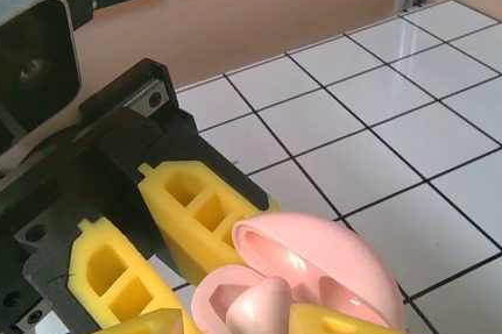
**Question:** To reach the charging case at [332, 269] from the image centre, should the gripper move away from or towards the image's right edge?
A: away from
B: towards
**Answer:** B: towards

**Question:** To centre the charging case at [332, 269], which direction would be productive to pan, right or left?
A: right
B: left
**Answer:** A: right

